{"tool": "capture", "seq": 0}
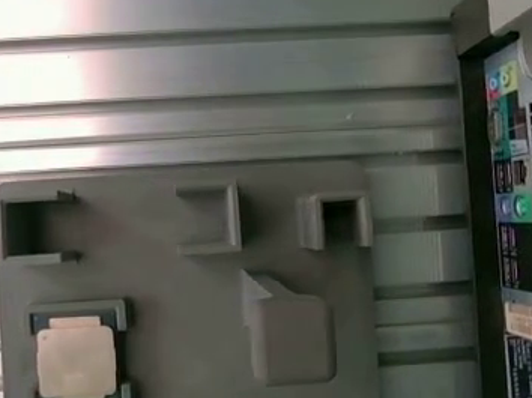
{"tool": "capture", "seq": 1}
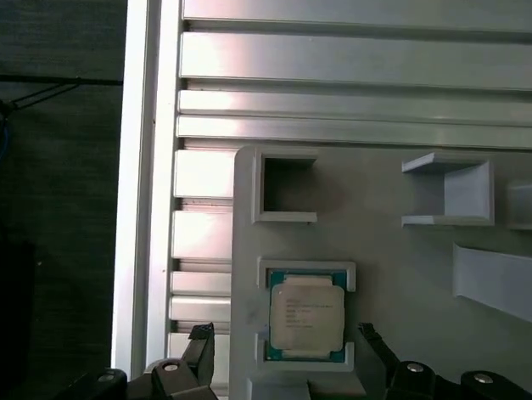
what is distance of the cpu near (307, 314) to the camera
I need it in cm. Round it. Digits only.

20

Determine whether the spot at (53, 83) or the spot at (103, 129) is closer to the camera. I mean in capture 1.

spot at (53, 83)

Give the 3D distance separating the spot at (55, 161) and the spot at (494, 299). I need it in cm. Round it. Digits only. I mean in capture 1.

121

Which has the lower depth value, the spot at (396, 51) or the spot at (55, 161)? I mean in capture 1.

spot at (396, 51)

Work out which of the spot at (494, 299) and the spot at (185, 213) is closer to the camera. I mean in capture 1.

spot at (494, 299)

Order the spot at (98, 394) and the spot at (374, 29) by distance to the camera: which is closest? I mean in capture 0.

spot at (98, 394)

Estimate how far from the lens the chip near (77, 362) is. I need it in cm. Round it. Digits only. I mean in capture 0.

32

